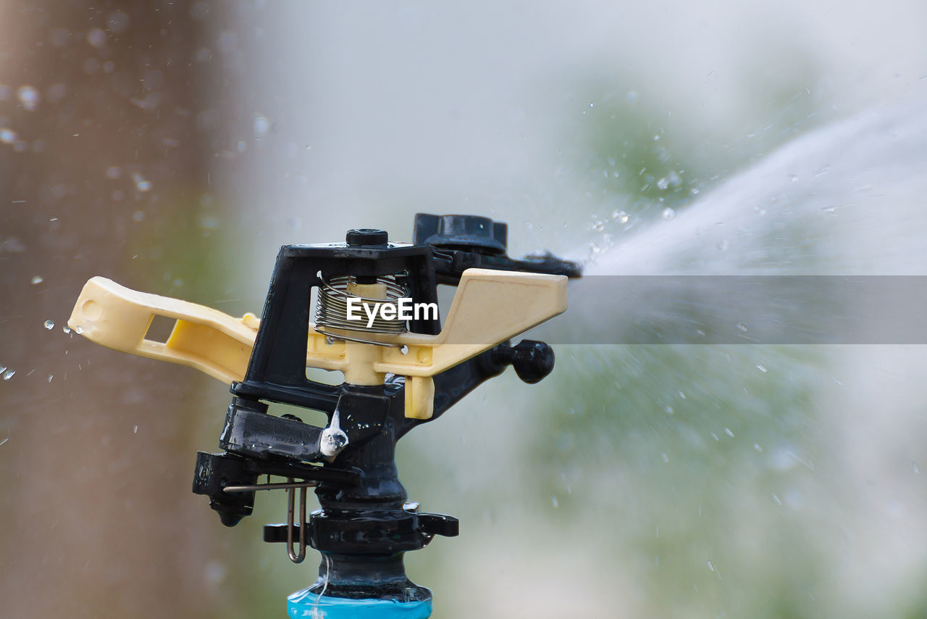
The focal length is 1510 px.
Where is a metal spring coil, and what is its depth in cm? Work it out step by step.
Location: (340, 310)
Endpoints: (315, 307), (405, 322)
Size in pixels = √((405 - 315)² + (322 - 307)²) = 91 px
Actual size ≈ 1.6 cm
Depth = focal length · actual size / size in pixels = 1510 · 1.6 / 91 = 26.5 cm
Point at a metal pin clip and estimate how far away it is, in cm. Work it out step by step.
Location: (290, 522)
Endpoints: (292, 478), (297, 562)
Size in pixels = √((297 - 292)² + (562 - 478)²) = 84 px
Actual size ≈ 1.5 cm
Depth = focal length · actual size / size in pixels = 1510 · 1.5 / 84 = 27.0 cm
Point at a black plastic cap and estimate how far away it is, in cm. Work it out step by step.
Location: (460, 232)
Endpoints: (416, 227), (507, 237)
Size in pixels = √((507 - 416)² + (237 - 227)²) = 92 px
Actual size ≈ 1.8 cm
Depth = focal length · actual size / size in pixels = 1510 · 1.8 / 92 = 29.5 cm
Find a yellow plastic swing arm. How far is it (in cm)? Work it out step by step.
Location: (361, 362)
Endpoints: (79, 333), (565, 310)
Size in pixels = √((565 - 79)² + (333 - 310)²) = 487 px
Actual size ≈ 8.7 cm
Depth = focal length · actual size / size in pixels = 1510 · 8.7 / 487 = 27.0 cm
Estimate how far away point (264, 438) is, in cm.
26.3
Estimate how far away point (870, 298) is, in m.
0.353
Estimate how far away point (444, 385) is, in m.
0.292
